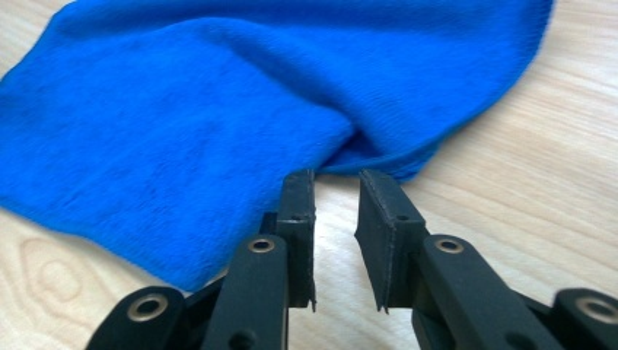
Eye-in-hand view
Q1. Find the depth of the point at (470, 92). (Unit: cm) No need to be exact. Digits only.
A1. 16

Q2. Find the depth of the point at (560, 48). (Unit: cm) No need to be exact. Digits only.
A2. 17

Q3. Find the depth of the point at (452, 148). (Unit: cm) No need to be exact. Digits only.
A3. 15

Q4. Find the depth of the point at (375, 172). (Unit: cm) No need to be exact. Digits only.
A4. 10

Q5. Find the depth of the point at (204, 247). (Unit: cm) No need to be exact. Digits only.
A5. 12

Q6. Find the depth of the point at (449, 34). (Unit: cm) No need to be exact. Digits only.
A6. 18

